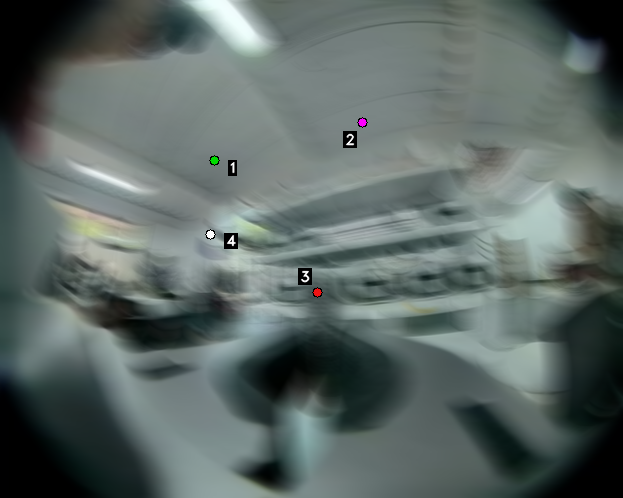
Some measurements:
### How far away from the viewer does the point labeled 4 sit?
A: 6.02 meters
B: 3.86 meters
B

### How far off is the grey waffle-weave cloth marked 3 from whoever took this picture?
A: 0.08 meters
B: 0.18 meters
A

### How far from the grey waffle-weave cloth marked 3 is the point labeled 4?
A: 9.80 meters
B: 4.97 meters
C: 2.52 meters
B

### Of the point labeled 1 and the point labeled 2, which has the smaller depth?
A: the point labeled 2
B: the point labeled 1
A

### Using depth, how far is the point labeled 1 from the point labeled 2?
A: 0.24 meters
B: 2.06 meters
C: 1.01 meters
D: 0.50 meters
B

